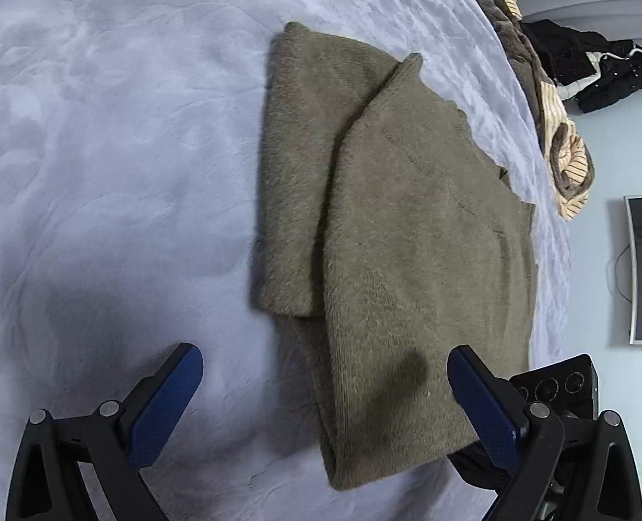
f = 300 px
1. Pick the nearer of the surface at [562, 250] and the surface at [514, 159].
surface at [514, 159]
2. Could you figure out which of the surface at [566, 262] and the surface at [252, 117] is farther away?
surface at [566, 262]
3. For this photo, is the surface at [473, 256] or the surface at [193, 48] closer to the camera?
surface at [193, 48]
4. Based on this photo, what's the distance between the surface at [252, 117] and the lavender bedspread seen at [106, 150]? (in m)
0.069
